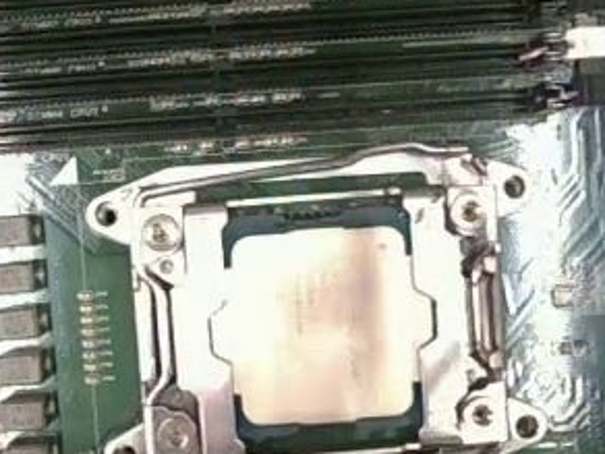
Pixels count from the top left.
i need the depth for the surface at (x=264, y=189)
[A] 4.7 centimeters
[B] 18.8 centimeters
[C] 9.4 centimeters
B

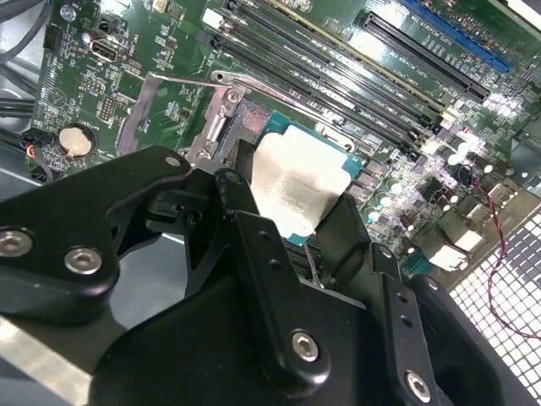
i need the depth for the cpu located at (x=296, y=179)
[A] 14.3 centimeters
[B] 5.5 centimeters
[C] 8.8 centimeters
A

